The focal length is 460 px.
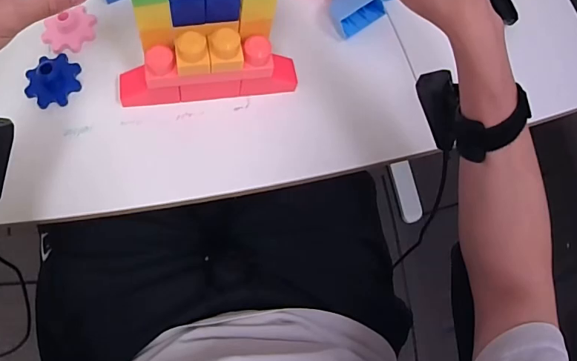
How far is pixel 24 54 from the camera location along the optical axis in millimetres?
450

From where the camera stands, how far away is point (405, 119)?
1.689 feet

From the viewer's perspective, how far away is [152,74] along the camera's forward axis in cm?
42.3

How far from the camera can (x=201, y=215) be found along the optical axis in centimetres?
59.5

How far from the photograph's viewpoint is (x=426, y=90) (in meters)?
0.391

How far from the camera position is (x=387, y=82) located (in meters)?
0.523

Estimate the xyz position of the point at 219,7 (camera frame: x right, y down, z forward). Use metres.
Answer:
(-0.057, -0.154, 0.386)

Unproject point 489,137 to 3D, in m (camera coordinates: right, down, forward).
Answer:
(0.166, -0.027, 0.345)

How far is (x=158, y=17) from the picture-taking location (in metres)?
0.384

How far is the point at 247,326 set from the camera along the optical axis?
446 millimetres

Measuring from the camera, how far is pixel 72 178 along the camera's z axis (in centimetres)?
43.5

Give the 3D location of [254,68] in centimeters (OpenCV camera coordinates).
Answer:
(-3.2, -11.0, 44.3)
